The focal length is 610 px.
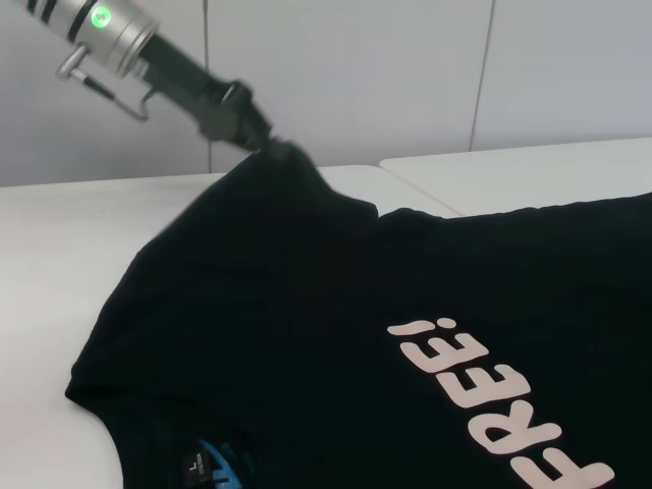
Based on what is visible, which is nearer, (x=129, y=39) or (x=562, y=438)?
(x=562, y=438)

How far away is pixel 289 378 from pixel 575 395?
0.583ft

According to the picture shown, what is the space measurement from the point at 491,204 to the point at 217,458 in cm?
49.8

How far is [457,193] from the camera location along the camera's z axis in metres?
0.749

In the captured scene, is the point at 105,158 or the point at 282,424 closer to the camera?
the point at 282,424

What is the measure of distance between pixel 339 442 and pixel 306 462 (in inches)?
0.94

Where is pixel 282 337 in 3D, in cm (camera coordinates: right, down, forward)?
(-3.5, 6.4, 42.9)

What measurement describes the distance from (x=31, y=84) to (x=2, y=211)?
0.178 m

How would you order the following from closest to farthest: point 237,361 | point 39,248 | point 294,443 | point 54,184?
point 294,443 → point 237,361 → point 39,248 → point 54,184

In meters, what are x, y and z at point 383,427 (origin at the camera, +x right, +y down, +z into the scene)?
(0.029, 0.102, 0.348)

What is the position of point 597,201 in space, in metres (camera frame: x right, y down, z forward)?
(0.314, -0.053, 0.737)

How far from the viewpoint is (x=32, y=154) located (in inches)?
29.10

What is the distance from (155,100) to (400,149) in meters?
0.357

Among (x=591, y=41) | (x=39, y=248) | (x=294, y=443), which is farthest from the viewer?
(x=591, y=41)

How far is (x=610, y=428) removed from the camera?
1.178ft

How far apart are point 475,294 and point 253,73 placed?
447 millimetres

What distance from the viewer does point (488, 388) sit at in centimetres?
38.7

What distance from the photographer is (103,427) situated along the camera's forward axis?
342mm

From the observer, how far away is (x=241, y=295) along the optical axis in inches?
18.75

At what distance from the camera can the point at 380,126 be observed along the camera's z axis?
2.921 feet

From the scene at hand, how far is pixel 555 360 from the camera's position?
0.423 meters

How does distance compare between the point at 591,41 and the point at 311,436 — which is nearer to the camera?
the point at 311,436

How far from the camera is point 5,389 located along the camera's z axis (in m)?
0.366
